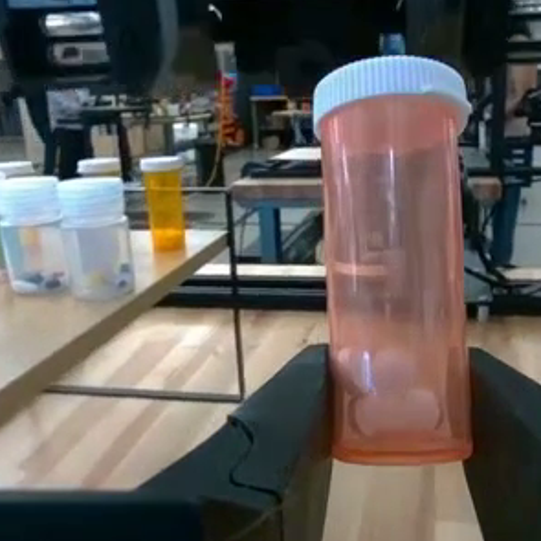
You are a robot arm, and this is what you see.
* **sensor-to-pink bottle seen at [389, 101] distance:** 9.8 cm
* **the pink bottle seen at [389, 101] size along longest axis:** 6.5 cm
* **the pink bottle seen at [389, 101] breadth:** 2.2 cm
